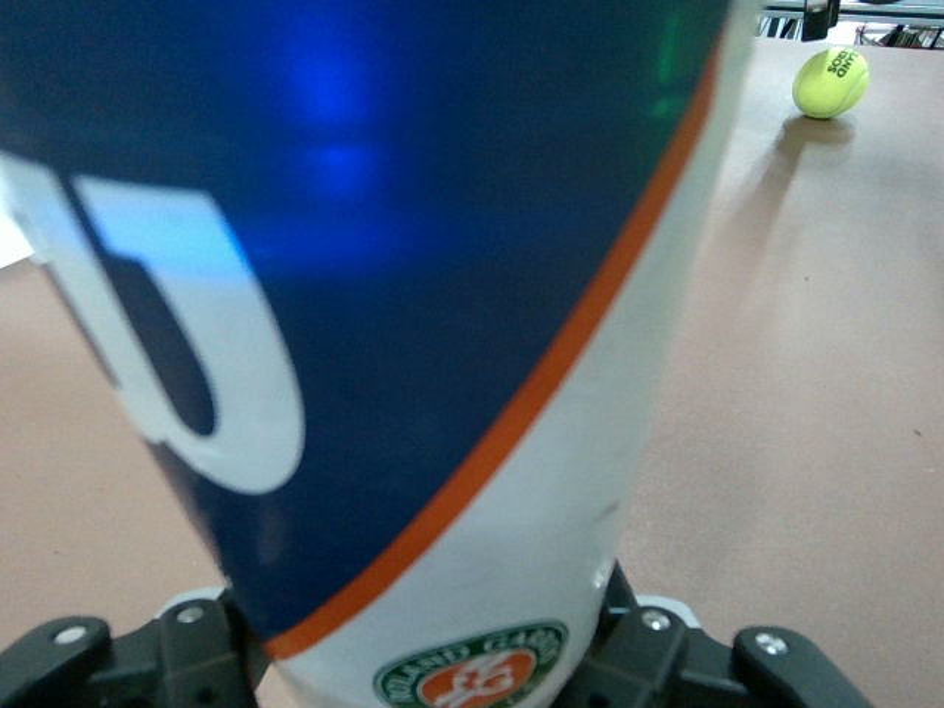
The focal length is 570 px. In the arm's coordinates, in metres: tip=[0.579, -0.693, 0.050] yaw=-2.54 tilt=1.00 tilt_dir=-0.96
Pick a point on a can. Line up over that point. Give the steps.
Can: at (443, 295)
Where the gripper would land: (450, 664)
Offset right in the picture ≈ 0.010 m
Offset up in the picture ≈ -0.051 m, ignoring height (the point only appears above the landing spot because of the viewpoint)
Picture right, in the arm's axes = (cos(yaw), sin(yaw)) = (cos(-2.54), sin(-2.54)) = (-0.824, -0.566)
Picture up, in the arm's axes = (-sin(yaw), cos(yaw)) = (0.566, -0.824)
Move = offset right · picture right + offset up · picture up = 0.010 · (-0.824, -0.566) + (-0.051) · (0.566, -0.824) = (-0.037, 0.036) m
Goal = tip + move = (0.579, -0.693) + (-0.037, 0.036) = (0.542, -0.657) m
Length of the move = √((-0.037)² + 0.036²) = 0.052 m
Lined up to begin with (within 0.02 m)? 0.052 ≥ 0.02, so no
